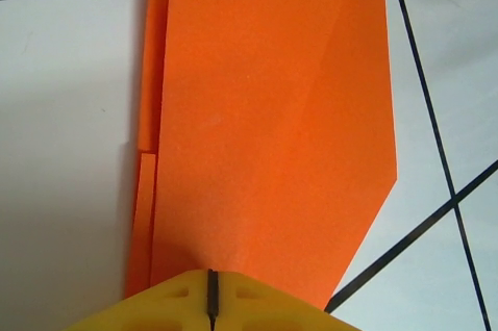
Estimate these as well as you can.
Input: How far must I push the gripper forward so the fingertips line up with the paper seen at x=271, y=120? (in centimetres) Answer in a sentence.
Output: The remaining forward travel before the fingers are even with the paper seen at x=271, y=120 is 3 centimetres.
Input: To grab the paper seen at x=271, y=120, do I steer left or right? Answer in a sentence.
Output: With respect to the fingers, the paper seen at x=271, y=120 is located on the right.
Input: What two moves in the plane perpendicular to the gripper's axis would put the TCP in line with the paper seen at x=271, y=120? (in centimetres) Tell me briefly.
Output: Shift 2 centimetres to the right and 3 centimetres up.
